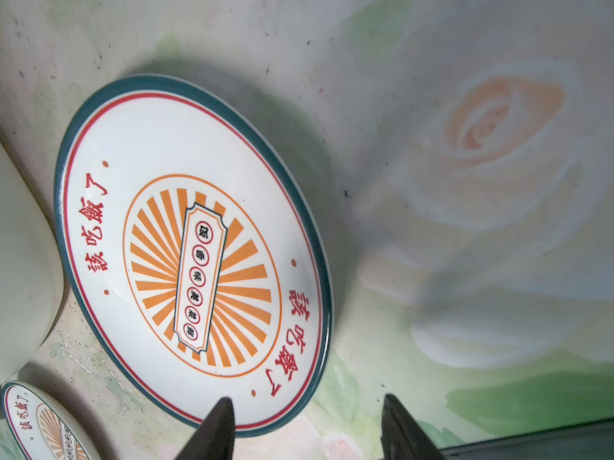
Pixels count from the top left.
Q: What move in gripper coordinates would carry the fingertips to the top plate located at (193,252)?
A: Left: 2.2 in / up: 1.0 in / forward: 2.6 in
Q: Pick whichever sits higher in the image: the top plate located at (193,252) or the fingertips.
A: The top plate located at (193,252)
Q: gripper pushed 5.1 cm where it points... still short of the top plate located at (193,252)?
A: Yes
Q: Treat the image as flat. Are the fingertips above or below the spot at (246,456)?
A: Above
